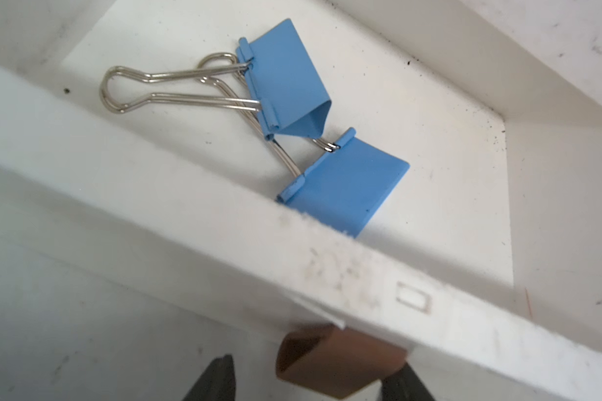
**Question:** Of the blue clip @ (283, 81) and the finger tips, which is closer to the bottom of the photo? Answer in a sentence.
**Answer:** The finger tips are closer to the bottom edge than the blue clip @ (283, 81).

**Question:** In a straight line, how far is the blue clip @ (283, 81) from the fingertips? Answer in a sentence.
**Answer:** Measured at the fingertips, my distance to the blue clip @ (283, 81) is 10.3 centimetres.

